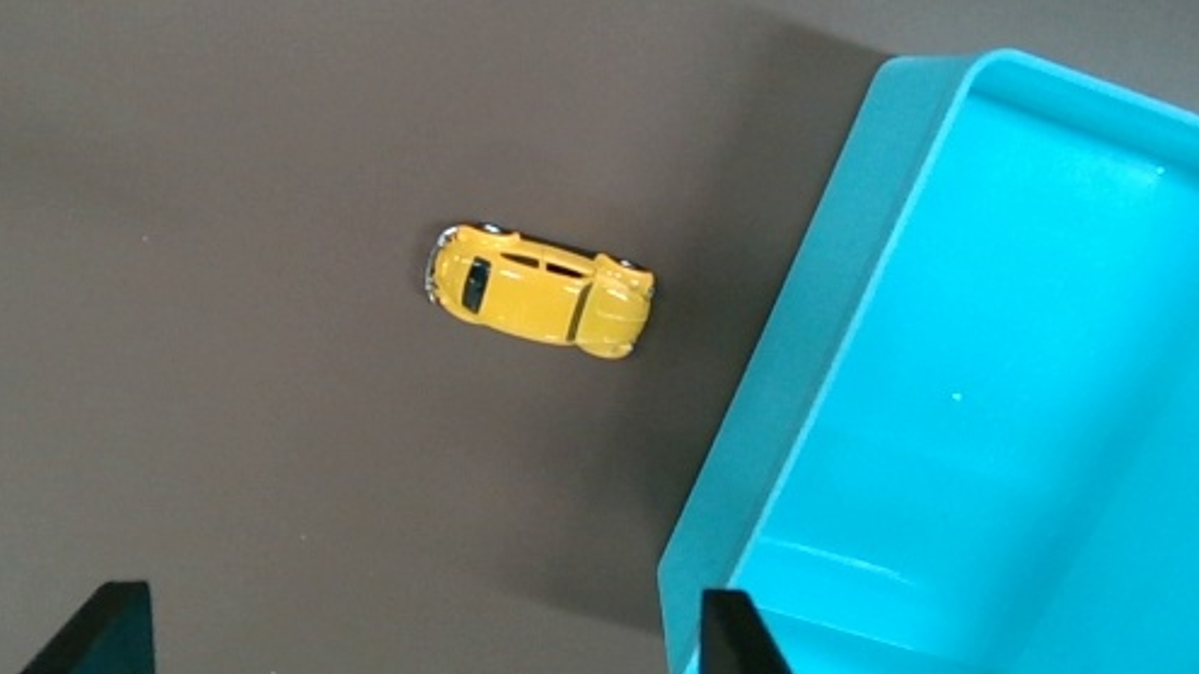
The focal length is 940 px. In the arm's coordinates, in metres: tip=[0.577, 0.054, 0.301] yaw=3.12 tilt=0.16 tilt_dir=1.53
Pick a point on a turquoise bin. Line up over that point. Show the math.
Turquoise bin: pixel (982, 481)
Going straight down, the gripper lands at: (468, 228)
Error right in the picture ≈ 0.271 m
Error up in the picture ≈ -0.144 m
Picture right, in the arm's axes = (cos(yaw), sin(yaw)) = (cos(3.12), sin(3.12)) = (-1.000, 0.022)
Picture up, in the arm's axes = (-sin(yaw), cos(yaw)) = (-0.022, -1.000)
Move = error right × picture right + error up × picture up = 0.271 × (-1.000, 0.022) + (-0.144) × (-0.022, -1.000) = (-0.268, 0.150) m
Target = tip + move = (0.577, 0.054) + (-0.268, 0.150) = (0.309, 0.204) m
Length of the move = √((-0.268)² + 0.150²) = 0.307 m
Lined up before the move (within 0.02 m)? 0.307 ≥ 0.02, so no
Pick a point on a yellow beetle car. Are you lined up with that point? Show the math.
Yellow beetle car: pixel (499, 279)
Going straight down, the gripper lands at: (468, 228)
Error right in the picture ≈ 0.014 m
Error up in the picture ≈ -0.020 m
Picture right, in the arm's axes = (cos(yaw), sin(yaw)) = (cos(3.12), sin(3.12)) = (-1.000, 0.022)
Picture up, in the arm's axes = (-sin(yaw), cos(yaw)) = (-0.022, -1.000)
Move = error right × picture right + error up × picture up = 0.014 × (-1.000, 0.022) + (-0.020) × (-0.022, -1.000) = (-0.014, 0.020) m
Target = tip + move = (0.577, 0.054) + (-0.014, 0.020) = (0.563, 0.074) m
Length of the move = √((-0.014)² + 0.020²) = 0.024 m
Lined up (within 0.02 m)? 0.024 ≥ 0.02, so no
